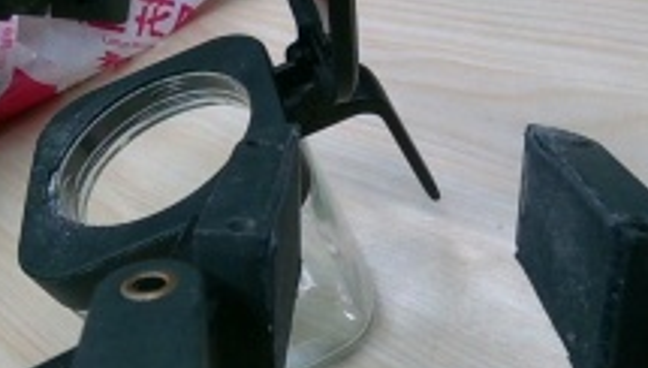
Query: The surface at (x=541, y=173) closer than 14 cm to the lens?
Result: Yes
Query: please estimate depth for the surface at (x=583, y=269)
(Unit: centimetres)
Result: 8.0
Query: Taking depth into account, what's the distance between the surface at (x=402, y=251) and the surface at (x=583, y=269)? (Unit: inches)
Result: 5.9
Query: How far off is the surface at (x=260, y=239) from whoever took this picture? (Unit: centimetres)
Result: 7.3
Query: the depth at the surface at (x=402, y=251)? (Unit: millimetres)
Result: 229
